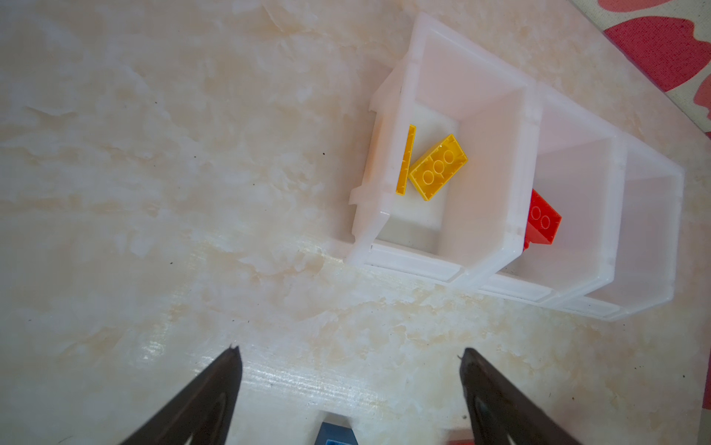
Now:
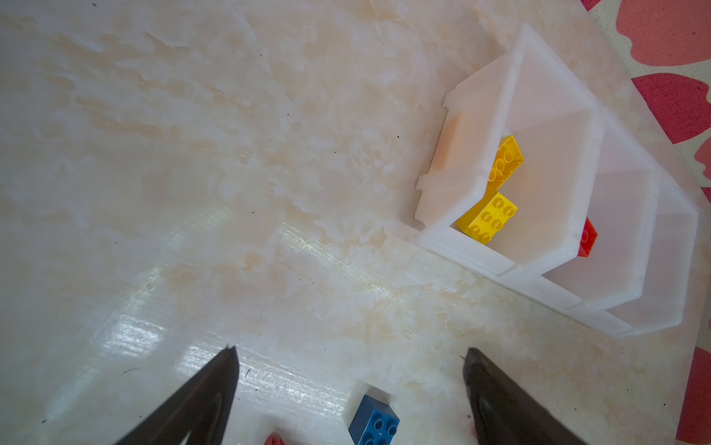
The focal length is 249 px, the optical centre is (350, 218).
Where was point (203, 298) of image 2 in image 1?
[131, 357]
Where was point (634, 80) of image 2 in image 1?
[608, 31]
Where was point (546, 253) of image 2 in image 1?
[490, 255]
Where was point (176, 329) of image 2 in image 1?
[106, 391]
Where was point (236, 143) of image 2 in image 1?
[142, 198]
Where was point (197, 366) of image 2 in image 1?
[134, 424]
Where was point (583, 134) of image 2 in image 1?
[518, 118]
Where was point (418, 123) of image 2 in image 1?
[345, 135]
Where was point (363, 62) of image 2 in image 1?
[272, 84]
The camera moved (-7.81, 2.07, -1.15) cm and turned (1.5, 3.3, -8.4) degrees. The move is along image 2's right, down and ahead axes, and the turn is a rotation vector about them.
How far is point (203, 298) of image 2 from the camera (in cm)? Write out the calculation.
In image 1: (131, 357)
Lens distortion: small, but non-square pixels can throw off triangulation
Estimated depth ≈ 18.5 cm
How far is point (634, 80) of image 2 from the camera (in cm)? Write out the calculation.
In image 1: (608, 31)
Lens distortion: small, but non-square pixels can throw off triangulation
Estimated depth ≈ 44.0 cm
